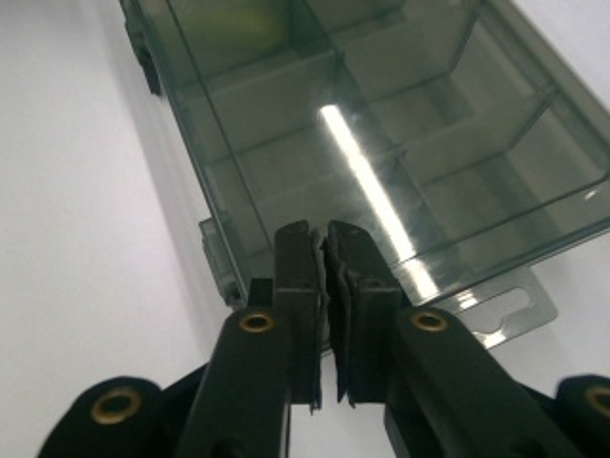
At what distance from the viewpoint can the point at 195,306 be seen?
165 mm

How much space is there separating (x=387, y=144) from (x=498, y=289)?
8.6cm

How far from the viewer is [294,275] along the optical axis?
0.081m

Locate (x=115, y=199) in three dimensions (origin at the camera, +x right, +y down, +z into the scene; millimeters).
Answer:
(-85, -13, 182)

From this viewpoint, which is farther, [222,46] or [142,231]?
[222,46]

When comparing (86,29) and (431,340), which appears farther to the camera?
(86,29)

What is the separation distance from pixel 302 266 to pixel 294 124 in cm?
11.5

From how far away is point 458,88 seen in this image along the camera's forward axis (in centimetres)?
20.0

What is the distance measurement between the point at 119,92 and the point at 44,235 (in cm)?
8.0

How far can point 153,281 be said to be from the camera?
168mm

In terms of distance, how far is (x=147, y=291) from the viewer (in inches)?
6.57

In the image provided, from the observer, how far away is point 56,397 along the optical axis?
15.2 centimetres

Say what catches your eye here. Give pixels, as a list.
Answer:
- box [414,142]

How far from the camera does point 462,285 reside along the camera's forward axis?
0.124 meters

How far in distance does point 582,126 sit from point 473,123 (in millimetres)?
36

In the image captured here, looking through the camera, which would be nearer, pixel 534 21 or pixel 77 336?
pixel 77 336

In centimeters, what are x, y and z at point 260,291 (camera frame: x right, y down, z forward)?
(-0.9, 1.3, 8.6)

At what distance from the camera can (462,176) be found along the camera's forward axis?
0.603 feet
